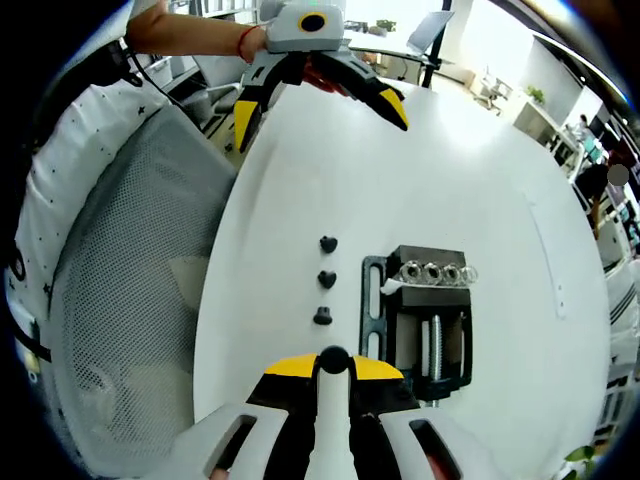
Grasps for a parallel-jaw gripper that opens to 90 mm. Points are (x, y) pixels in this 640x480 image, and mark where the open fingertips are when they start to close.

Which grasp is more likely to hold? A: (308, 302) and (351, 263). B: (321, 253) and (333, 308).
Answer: A

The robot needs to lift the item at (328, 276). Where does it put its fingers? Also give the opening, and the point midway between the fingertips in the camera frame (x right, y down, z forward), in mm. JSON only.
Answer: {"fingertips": [[300, 267], [354, 292]], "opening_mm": 62, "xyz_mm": [-4, 25, 223]}

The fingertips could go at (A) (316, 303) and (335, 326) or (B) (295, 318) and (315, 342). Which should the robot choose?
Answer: A

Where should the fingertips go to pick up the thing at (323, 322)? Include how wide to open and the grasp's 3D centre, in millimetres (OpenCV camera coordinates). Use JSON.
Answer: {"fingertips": [[320, 332], [325, 299]], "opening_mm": 34, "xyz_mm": [-7, 59, 208]}

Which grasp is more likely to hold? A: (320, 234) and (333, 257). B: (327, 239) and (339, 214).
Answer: A

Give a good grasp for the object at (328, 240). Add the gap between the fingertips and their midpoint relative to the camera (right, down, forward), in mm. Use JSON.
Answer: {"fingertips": [[303, 233], [354, 257]], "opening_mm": 64, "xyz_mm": [-2, -13, 239]}

